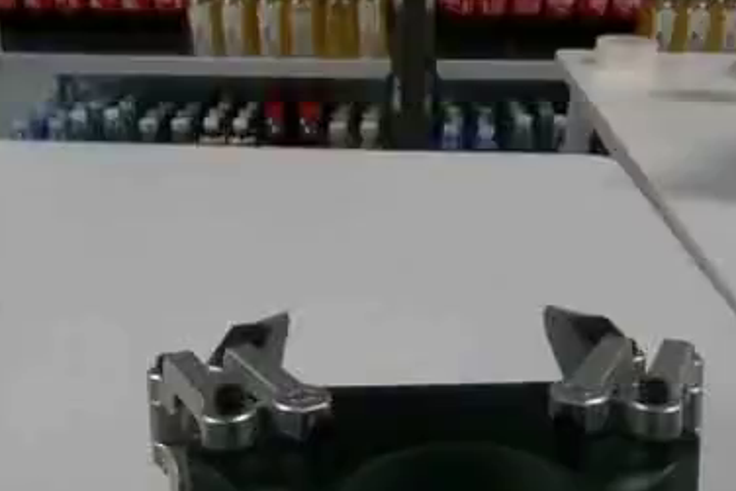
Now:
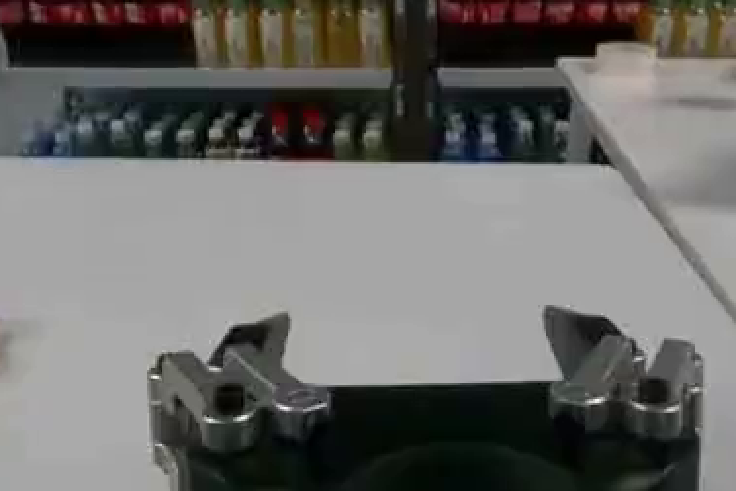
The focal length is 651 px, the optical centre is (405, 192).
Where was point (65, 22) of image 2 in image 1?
[59, 7]
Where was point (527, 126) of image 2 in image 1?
[526, 119]
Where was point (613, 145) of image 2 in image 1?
[613, 138]
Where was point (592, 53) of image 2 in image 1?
[592, 46]
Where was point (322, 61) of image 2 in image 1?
[319, 51]
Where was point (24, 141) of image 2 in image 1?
[17, 127]
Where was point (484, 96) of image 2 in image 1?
[483, 89]
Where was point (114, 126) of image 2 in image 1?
[108, 113]
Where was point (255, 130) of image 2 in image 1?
[250, 119]
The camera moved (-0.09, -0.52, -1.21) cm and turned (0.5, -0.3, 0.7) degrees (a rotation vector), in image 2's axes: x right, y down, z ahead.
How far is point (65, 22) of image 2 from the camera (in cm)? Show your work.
In image 1: (59, 7)
Lens distortion: small
With the camera's turn undone = (59, 7) rotated by (-0.5, 0.3, -0.7) degrees = (62, 18)
Disparity in y = 18 − 22 = -4 px, too small to triangulate
Depth ≈ 138.7 cm
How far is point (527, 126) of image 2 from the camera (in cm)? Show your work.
In image 1: (526, 119)
Lens distortion: small
With the camera's turn undone = (526, 119) rotated by (-0.5, 0.3, -0.7) degrees = (529, 123)
Disparity in y = 123 − 126 = -3 px, too small to triangulate
Depth ≈ 146.5 cm
